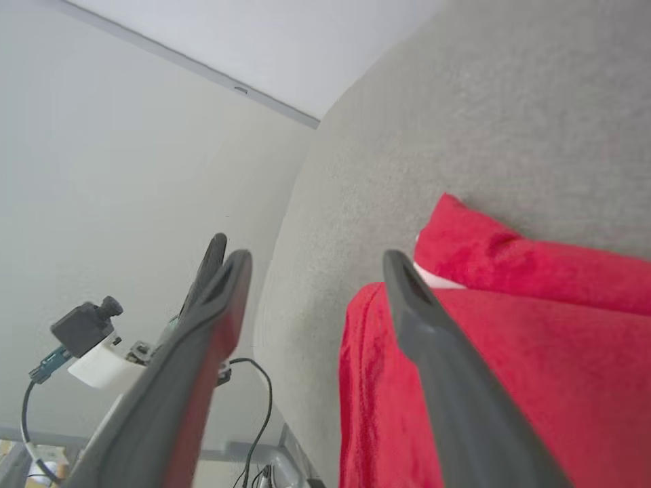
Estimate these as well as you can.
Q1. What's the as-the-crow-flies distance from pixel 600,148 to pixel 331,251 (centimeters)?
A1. 24.8 centimeters

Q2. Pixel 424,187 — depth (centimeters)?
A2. 25.1 centimeters

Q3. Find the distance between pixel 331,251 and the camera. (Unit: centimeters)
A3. 36.1 centimeters

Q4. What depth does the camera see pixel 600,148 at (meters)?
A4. 0.149 meters

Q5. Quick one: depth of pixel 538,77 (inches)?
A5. 7.5 inches

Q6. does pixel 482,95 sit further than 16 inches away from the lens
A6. no

